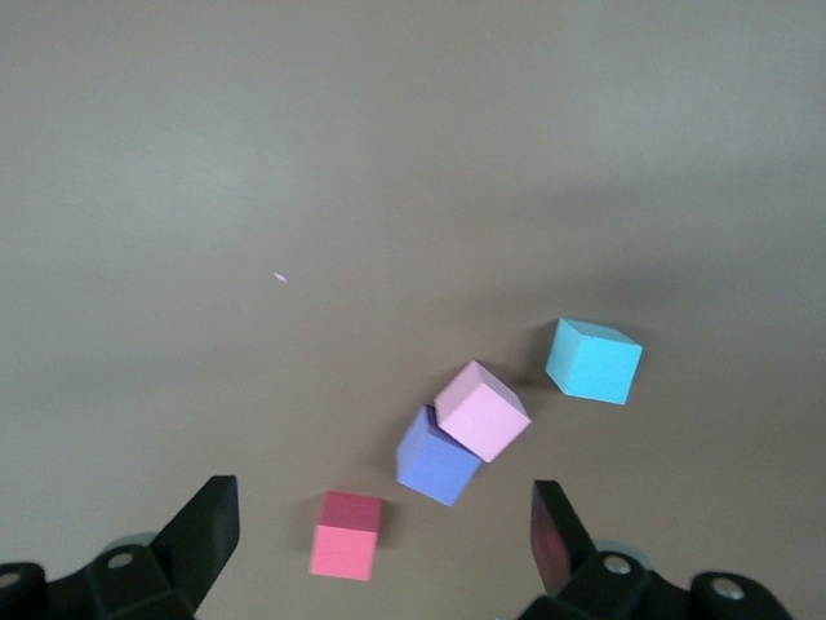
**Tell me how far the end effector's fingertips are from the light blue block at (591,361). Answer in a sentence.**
The light blue block at (591,361) lies roughly 33.5 cm from the fingertips.

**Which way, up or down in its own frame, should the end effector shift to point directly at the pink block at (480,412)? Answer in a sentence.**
For pointing at the pink block at (480,412), the required vertical shift in the gripper's frame is down.

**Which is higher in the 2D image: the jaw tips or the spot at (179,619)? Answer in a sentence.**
In the 2D image, the jaw tips appear higher than the spot at (179,619).

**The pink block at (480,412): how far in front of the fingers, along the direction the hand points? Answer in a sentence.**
The approach depth from the fingertips to the pink block at (480,412) is about 29.8 cm.

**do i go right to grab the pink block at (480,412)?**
yes

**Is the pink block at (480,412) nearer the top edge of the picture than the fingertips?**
Yes.

